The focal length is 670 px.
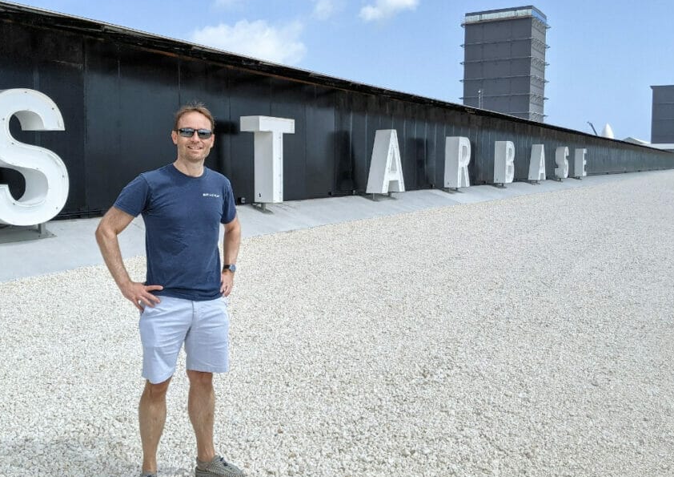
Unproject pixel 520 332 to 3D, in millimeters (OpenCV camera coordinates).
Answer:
(1914, 976, 7053)

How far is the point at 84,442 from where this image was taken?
429 cm

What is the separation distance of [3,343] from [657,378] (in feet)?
19.4

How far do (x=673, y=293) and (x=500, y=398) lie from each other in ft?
16.3

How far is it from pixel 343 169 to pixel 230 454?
16.1m

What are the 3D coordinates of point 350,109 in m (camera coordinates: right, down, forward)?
(0.39, -3.82, 19.98)

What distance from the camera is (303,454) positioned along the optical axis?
4.20 meters

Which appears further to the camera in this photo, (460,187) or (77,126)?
(460,187)

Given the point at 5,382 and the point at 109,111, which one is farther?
the point at 109,111

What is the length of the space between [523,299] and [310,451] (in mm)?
5045

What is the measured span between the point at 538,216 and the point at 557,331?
11.8 meters

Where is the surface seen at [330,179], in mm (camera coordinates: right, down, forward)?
(-196, -1676, 19328)

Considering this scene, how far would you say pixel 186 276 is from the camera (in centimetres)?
346

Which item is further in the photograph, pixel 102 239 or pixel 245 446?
pixel 245 446

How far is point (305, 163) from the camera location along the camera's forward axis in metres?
18.3

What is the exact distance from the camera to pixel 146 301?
339 centimetres

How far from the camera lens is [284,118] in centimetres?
1711

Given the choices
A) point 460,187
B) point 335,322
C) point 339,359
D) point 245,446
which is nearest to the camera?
point 245,446

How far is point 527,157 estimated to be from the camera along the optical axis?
113 ft

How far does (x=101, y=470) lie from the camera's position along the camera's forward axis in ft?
12.9

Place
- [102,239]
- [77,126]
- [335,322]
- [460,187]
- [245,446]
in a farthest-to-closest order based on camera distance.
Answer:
[460,187] > [77,126] > [335,322] > [245,446] > [102,239]

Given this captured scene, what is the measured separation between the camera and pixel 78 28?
11.3 metres

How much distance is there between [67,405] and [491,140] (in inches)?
1079
